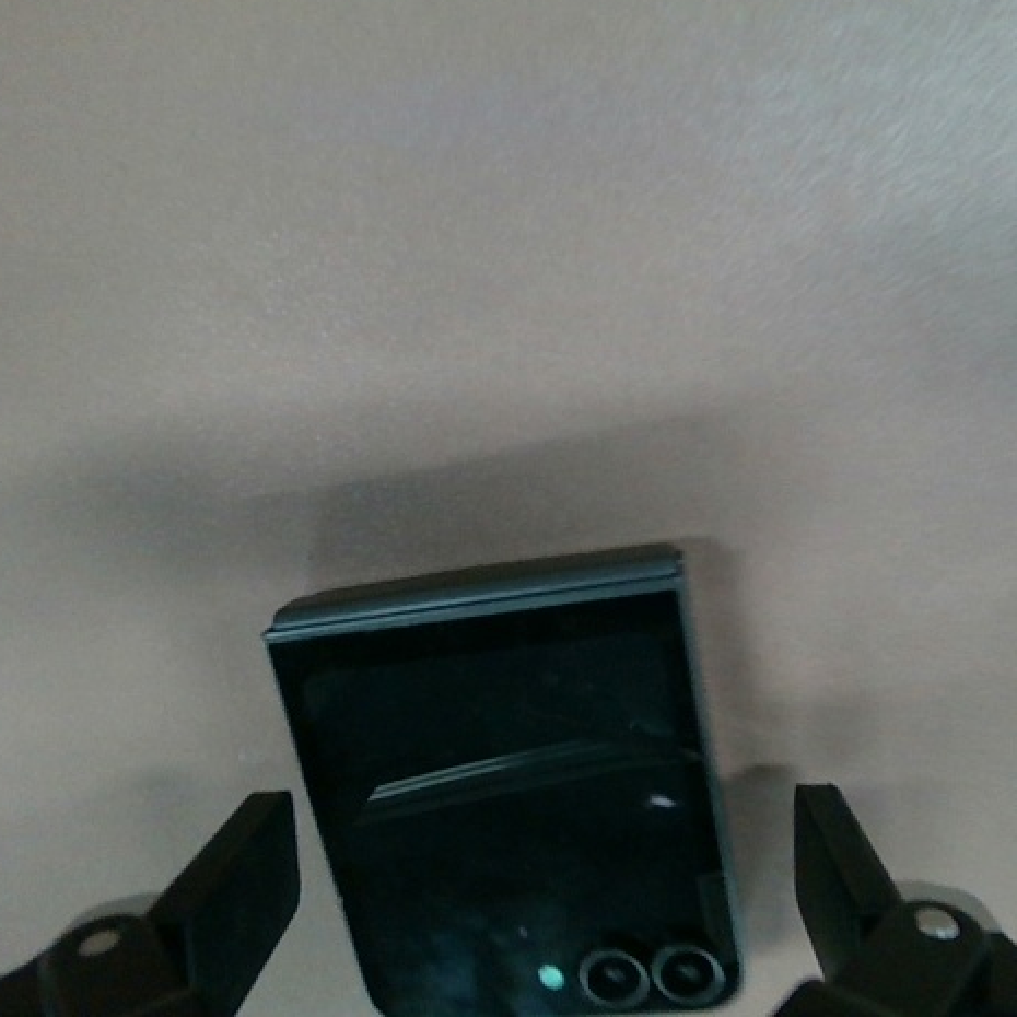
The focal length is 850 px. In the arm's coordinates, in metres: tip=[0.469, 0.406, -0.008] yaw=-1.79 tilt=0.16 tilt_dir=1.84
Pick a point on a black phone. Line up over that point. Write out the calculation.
Black phone: pixel (497, 722)
Spot straight below the gripper: (546, 803)
Error right in the picture ~ -0.002 m
Error up in the picture ~ 0.028 m
Picture right, in the arm's axes = (cos(yaw), sin(yaw)) = (cos(-1.79), sin(-1.79)) = (-0.217, -0.976)
Picture up, in the arm's axes = (-sin(yaw), cos(yaw)) = (0.976, -0.217)
Move = error right * picture right + error up * picture up = -0.002 * (-0.217, -0.976) + 0.028 * (0.976, -0.217) = (0.028, -0.004) m
Target = tip + move = (0.469, 0.406) + (0.028, -0.004) = (0.497, 0.402) m
Length of the move = sqrt(0.028**2 + (-0.004)**2) = 0.028 m
Lined up before moving (within 0.02 m)? 0.028 >= 0.02, so no
